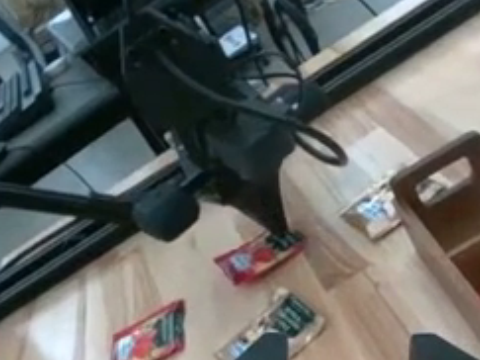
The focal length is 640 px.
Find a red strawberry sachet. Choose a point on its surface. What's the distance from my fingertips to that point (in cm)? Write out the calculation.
Where the fingertips would meet: pixel (351, 355), depth ≈ 10.9 cm
Red strawberry sachet: pixel (267, 252), depth ≈ 56.6 cm
Ahead = object depth − fingertip depth = 56.6 − 10.9 = 45.7 cm
Right of the fingertips ≈ -3.0 cm
Down from the fingertips ≈ -1.3 cm
Distance = √(ahead² + right² + down²) = √(45.7² + (-3.0)² + (-1.3)²) = 45.8 cm
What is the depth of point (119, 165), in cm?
110.6
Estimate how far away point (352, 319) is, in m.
0.454
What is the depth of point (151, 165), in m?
0.868
